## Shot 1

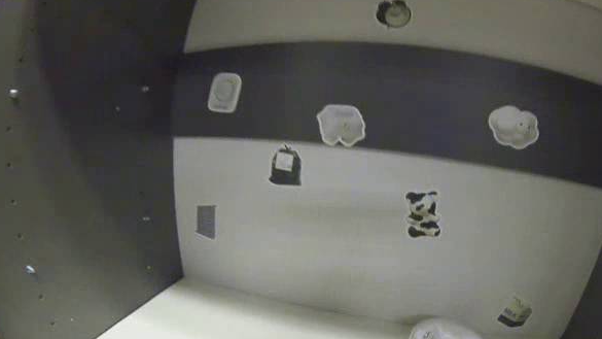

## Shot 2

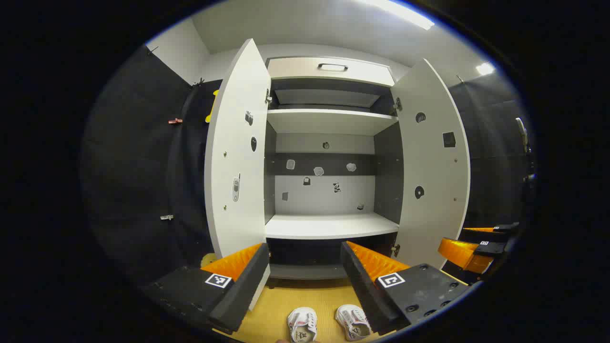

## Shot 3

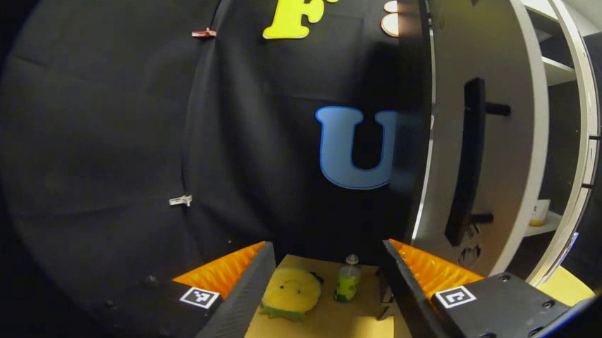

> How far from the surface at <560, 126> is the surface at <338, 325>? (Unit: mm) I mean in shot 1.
341
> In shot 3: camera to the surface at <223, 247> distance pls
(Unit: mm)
873
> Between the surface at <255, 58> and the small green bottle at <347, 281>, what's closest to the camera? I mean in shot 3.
small green bottle at <347, 281>
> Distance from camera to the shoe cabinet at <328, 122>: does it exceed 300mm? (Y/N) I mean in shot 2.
Y
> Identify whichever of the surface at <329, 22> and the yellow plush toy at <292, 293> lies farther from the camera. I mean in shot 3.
surface at <329, 22>
